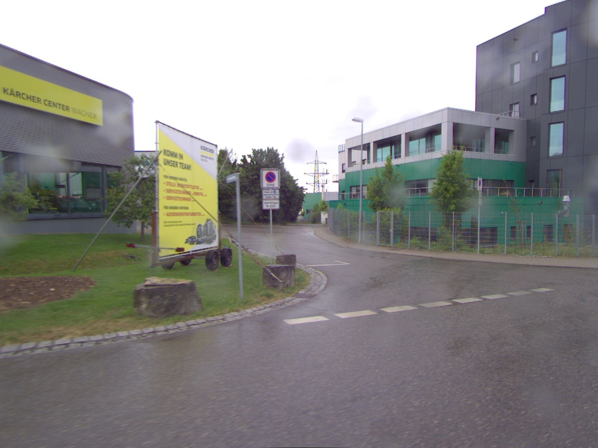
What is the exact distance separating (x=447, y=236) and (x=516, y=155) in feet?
73.9

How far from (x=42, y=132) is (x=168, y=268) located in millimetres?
13365

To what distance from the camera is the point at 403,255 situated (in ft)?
55.5

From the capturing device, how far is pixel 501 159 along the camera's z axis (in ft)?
118

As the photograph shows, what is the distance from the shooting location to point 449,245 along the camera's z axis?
2000cm

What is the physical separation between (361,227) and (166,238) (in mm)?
16783

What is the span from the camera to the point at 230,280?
9138 mm

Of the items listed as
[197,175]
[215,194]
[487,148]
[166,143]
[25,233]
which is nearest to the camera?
[166,143]

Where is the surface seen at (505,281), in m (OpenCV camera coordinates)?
(5.68, 1.52, 9.97)

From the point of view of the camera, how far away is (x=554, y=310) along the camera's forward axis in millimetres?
6481

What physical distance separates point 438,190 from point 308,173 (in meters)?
11.6

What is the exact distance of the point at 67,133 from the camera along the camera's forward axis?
20.3 meters

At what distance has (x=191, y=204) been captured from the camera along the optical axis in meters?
12.0

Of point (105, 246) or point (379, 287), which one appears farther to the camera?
point (105, 246)

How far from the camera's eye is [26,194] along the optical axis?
12.5m

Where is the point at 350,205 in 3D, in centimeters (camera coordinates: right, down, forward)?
(524, -177, 3700)

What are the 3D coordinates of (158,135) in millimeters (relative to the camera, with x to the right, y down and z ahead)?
(-3892, -2367, 10318)

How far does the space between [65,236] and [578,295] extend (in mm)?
19299

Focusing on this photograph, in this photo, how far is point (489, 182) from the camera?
3853 centimetres

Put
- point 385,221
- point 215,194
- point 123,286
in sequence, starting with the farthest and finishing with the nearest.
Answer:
1. point 385,221
2. point 215,194
3. point 123,286

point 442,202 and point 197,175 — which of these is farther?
point 442,202

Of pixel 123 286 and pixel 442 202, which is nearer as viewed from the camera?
pixel 123 286

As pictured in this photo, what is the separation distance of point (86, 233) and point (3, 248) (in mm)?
6552
